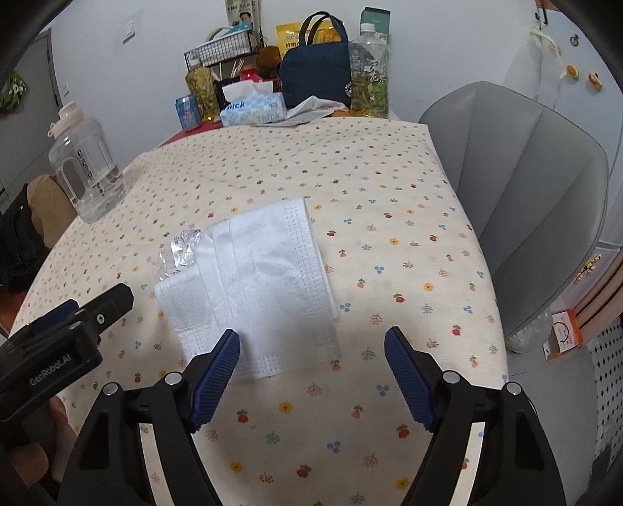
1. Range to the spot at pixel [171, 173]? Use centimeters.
34.1 cm
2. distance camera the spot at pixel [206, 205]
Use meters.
0.252 m
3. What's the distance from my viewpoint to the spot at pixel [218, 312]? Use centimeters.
12.6 cm
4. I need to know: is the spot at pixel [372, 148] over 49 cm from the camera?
no
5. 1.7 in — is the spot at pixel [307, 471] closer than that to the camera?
no
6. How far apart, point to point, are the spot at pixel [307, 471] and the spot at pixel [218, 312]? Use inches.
4.0 in
